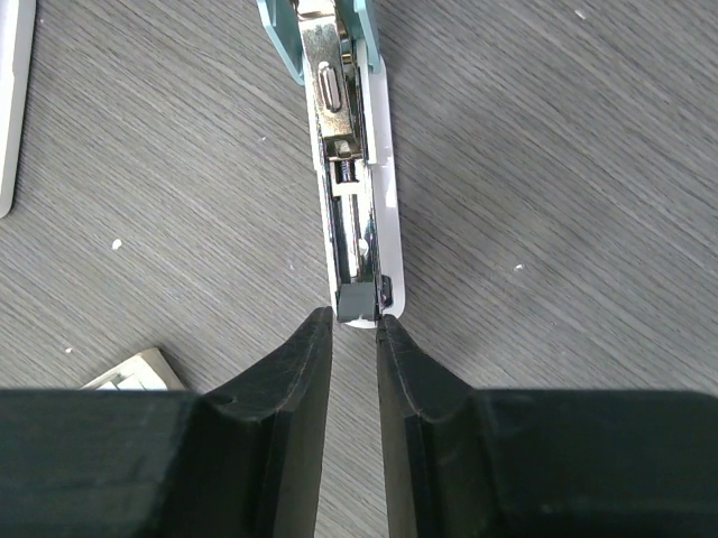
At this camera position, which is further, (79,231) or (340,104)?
(79,231)

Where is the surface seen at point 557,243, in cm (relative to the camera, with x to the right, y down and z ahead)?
(7.5, -0.9, 16.7)

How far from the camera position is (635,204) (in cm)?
16.0

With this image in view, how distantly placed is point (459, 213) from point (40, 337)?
0.207 metres

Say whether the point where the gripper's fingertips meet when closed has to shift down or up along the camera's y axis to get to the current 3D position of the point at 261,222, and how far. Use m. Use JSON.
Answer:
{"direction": "up", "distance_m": 0.037}

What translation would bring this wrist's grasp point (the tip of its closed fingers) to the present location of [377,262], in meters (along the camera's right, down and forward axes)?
(0.009, -0.020, 0.004)

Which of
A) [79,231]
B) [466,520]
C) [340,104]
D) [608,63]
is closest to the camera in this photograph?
[466,520]

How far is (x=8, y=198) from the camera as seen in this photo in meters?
0.196

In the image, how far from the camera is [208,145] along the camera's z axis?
180 mm

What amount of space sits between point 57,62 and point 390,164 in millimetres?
149

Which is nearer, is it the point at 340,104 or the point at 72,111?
the point at 340,104

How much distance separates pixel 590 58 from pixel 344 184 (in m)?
0.097

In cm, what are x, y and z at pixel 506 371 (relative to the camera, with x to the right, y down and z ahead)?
(6.0, 4.2, 17.9)

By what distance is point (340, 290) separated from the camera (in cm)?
15.1

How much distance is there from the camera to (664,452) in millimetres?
31

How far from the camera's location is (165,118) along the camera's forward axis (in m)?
0.181

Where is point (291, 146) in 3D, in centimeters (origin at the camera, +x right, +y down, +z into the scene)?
(-2.8, -4.9, 17.5)

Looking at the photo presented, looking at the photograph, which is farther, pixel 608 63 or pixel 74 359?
pixel 74 359

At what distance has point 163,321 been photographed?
200 millimetres

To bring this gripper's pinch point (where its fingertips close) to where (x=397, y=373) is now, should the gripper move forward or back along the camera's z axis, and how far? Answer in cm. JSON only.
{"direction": "back", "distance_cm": 5.9}

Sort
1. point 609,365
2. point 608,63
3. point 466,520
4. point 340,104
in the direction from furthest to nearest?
point 609,365 → point 608,63 → point 340,104 → point 466,520

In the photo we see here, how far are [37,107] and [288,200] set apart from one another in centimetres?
11.9

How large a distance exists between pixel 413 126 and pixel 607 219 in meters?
0.080

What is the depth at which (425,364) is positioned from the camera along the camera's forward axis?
9.6 cm

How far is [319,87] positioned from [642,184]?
4.73 inches

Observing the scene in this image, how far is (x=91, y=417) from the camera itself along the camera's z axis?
0.033m

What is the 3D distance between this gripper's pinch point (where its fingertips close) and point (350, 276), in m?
0.016
